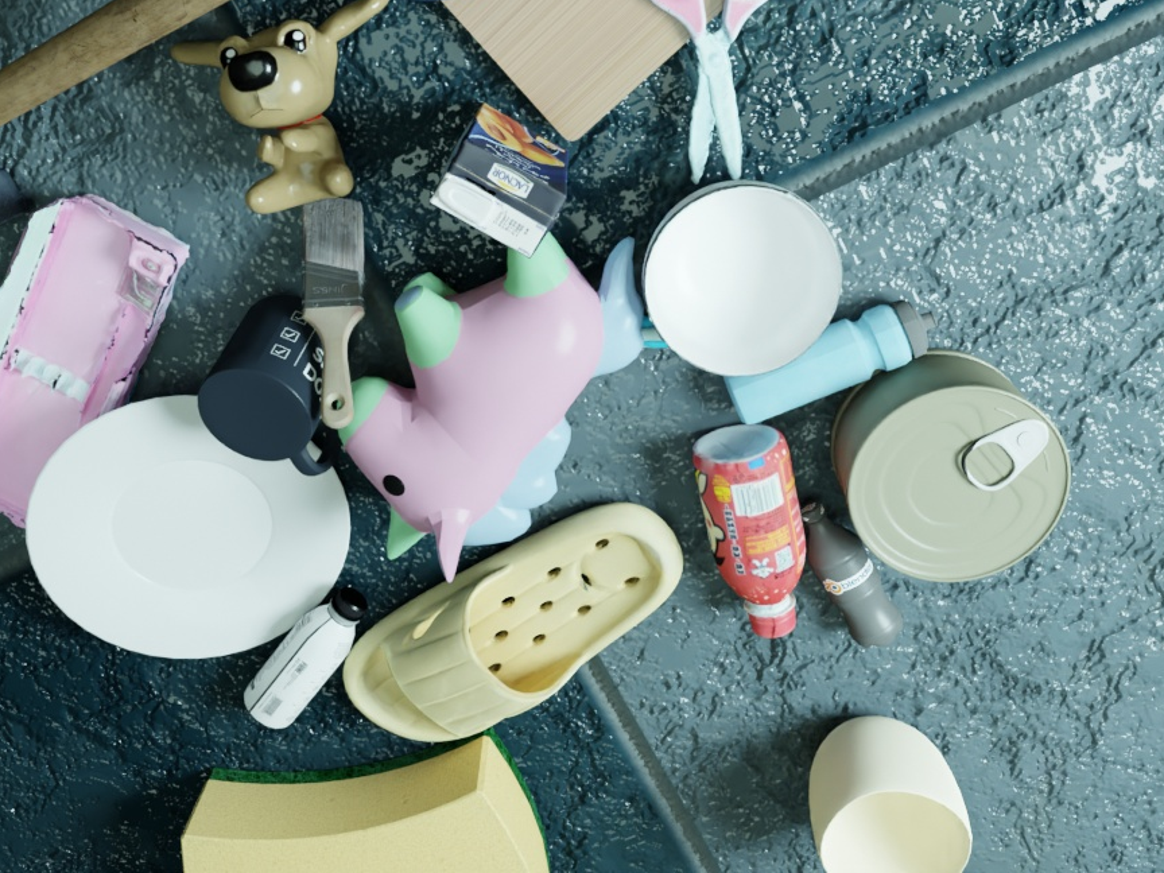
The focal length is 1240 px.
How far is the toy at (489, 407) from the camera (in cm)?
75.0
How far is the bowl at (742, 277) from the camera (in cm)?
73.0
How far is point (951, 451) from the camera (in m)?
0.725
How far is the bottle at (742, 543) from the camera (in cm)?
79.4
